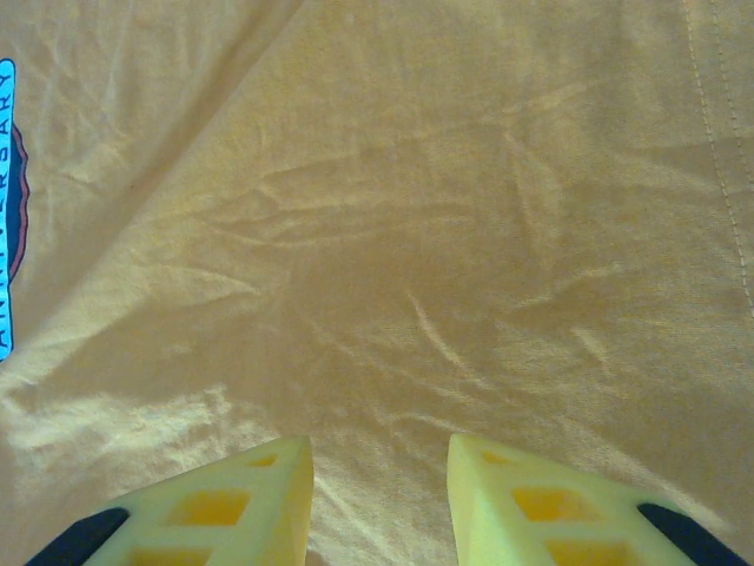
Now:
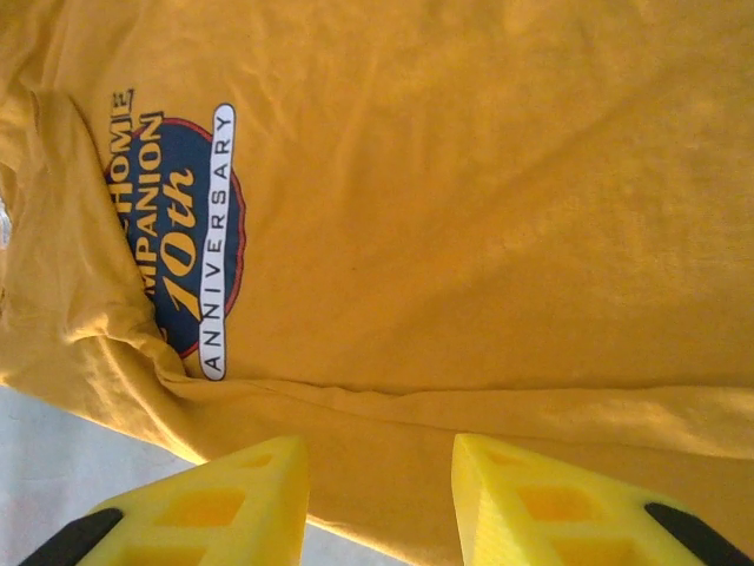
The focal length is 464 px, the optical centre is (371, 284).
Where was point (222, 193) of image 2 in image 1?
[4, 150]
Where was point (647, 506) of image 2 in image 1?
on the gripper
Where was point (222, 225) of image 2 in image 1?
[4, 184]
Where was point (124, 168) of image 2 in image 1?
out of view
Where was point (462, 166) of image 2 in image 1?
[221, 58]
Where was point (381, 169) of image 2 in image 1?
[151, 82]
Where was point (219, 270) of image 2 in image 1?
[3, 231]
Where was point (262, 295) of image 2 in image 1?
[46, 246]
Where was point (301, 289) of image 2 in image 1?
[84, 228]
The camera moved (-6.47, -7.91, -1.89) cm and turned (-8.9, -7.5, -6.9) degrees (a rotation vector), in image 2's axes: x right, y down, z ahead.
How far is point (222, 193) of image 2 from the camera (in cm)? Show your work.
Same point in image 1: (4, 150)
Lens distortion: small
Without the rotation = (4, 150) rotated by (8.9, 7.5, 6.9) degrees = (97, 44)
Parallax in y = 44 − 193 = -149 px
Pixels from centre = 44 − 284 = -240 px
Depth = (focal length × move down − pixels from centre × move ahead) / parallax = (464 × (-7.91) − (-240) × (-1.89)) / (-149) = (-3670.24 − 453.6) / (-149) = -4123.84 / (-149) = 27.7 cm
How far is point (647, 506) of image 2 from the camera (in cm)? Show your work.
Same point in image 1: it moves with the camera, so can't triangulate
Depth by eye ≈ 6.2 cm
